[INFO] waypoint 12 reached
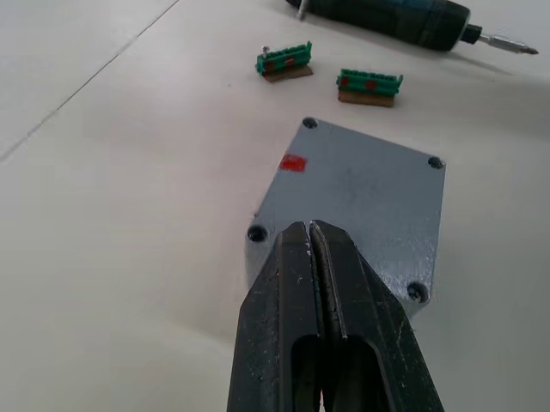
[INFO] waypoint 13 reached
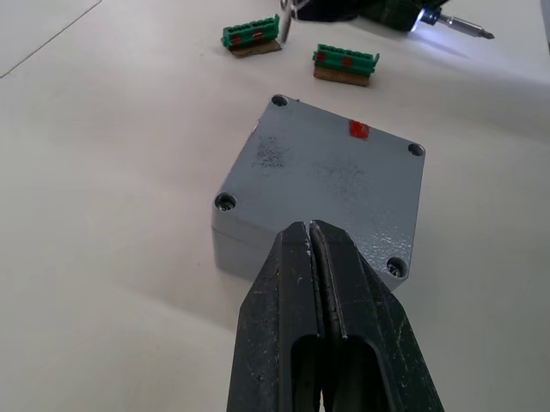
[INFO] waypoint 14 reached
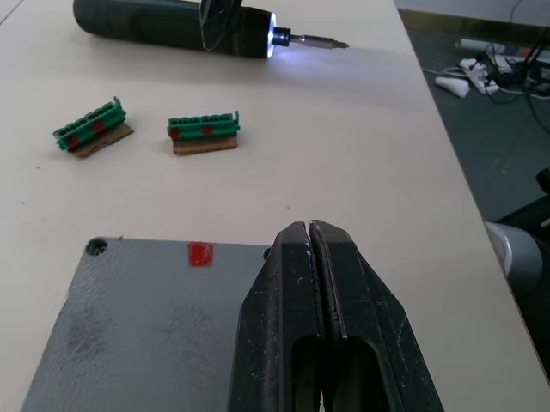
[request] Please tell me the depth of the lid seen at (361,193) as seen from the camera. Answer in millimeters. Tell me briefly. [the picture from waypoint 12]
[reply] The depth is 130 millimetres.
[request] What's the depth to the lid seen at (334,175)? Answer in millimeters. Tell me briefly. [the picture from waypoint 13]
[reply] Close to 131 millimetres.
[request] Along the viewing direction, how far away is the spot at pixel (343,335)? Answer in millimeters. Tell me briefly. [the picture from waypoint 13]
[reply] The camera is 56 millimetres from the spot at pixel (343,335).
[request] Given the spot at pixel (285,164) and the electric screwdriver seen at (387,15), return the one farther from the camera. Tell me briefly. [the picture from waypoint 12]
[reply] I'd go with the electric screwdriver seen at (387,15).
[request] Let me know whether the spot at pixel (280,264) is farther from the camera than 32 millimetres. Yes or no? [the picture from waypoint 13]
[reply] yes
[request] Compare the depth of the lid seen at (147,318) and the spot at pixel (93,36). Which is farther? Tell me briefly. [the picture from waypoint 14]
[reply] The spot at pixel (93,36).
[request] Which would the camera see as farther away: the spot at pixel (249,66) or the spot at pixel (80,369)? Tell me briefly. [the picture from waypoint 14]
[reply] The more distant is the spot at pixel (249,66).
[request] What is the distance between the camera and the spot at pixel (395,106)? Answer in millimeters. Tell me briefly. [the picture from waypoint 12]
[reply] Roughly 248 millimetres.
